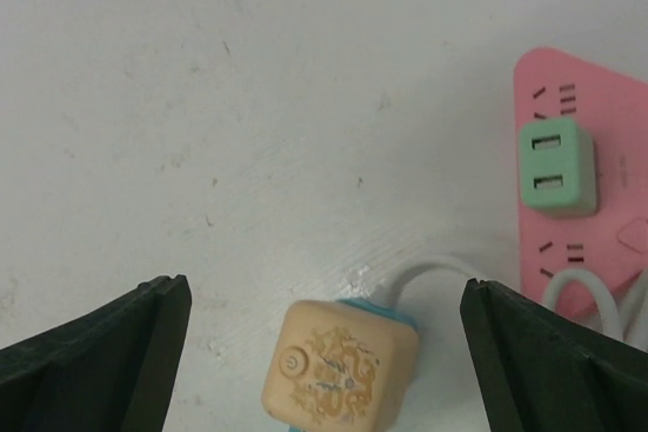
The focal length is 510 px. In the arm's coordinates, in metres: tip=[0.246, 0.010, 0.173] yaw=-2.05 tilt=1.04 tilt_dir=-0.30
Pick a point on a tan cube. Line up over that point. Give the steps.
Tan cube: pixel (338, 372)
Spot straight below the gripper: (411, 289)
Gap right in the image ≈ -0.022 m
Gap up in the image ≈ -0.038 m
Image right, in the arm's axes = (cos(yaw), sin(yaw)) = (cos(-2.05), sin(-2.05)) = (-0.461, -0.887)
Image up, in the arm's axes = (-sin(yaw), cos(yaw)) = (0.887, -0.461)
Move = gap right · image right + gap up · image up = -0.022 · (-0.461, -0.887) + (-0.038) · (0.887, -0.461) = (-0.024, 0.037) m
Target = tip + move = (0.246, 0.010) + (-0.024, 0.037) = (0.222, 0.047) m
Length of the move = √((-0.024)² + 0.037²) = 0.044 m
Already lined up (within 0.02 m)? 0.044 ≥ 0.02, so no
